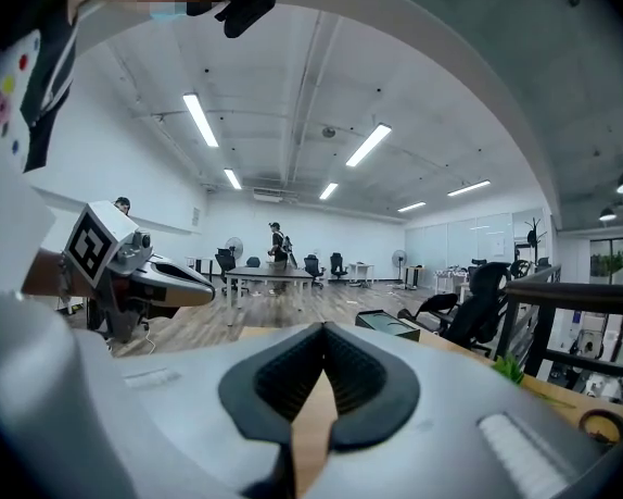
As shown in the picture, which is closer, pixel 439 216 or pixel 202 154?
pixel 202 154

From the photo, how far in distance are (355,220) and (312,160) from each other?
3077 millimetres

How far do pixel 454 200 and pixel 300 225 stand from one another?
5712 mm

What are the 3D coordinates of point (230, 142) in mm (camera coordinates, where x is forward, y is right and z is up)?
(3261, -1940, 2479)

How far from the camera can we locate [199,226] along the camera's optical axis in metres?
5.199

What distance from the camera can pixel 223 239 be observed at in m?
5.654

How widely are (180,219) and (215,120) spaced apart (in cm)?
297.9

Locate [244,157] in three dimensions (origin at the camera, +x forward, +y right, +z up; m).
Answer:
(3.896, -1.816, 2.447)

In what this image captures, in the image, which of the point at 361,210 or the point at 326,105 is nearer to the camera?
the point at 326,105

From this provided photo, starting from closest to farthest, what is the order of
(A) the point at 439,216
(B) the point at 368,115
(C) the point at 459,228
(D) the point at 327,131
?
(D) the point at 327,131, (B) the point at 368,115, (C) the point at 459,228, (A) the point at 439,216

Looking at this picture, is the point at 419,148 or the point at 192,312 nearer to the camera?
the point at 192,312

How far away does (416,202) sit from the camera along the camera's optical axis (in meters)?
5.330

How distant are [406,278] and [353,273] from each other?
87.38 inches

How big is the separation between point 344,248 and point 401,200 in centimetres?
334.5

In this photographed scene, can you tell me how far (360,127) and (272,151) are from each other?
86.70 inches

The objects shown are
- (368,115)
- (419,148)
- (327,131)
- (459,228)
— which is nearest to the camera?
(327,131)

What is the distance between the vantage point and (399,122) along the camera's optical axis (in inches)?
99.40

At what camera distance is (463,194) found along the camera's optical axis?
4011mm

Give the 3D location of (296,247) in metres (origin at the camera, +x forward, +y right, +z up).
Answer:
(6.042, -0.544, 0.077)

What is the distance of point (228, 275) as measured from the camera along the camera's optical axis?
2.135 metres

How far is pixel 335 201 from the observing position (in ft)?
19.901

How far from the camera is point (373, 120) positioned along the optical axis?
2551 mm

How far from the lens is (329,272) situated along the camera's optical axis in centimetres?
620.7
